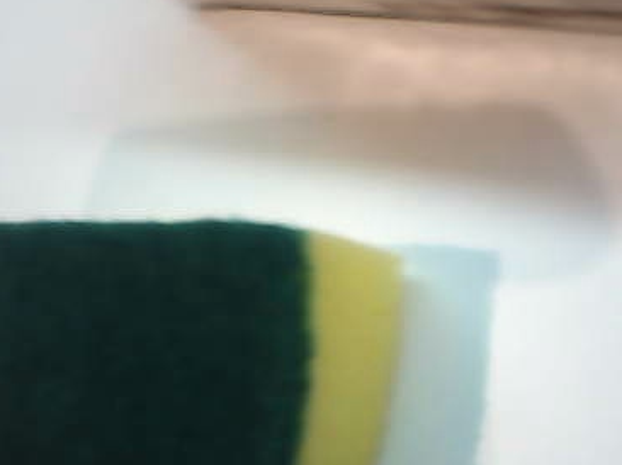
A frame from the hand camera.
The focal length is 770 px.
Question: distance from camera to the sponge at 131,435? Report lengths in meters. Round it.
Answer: About 0.10 m.

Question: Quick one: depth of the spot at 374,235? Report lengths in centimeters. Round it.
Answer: About 11 cm.

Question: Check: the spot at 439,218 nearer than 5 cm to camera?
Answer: No.

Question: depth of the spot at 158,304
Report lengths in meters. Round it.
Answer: About 0.10 m.

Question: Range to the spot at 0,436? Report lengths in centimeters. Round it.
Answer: About 11 cm.

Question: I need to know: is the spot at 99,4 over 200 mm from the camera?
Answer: No.

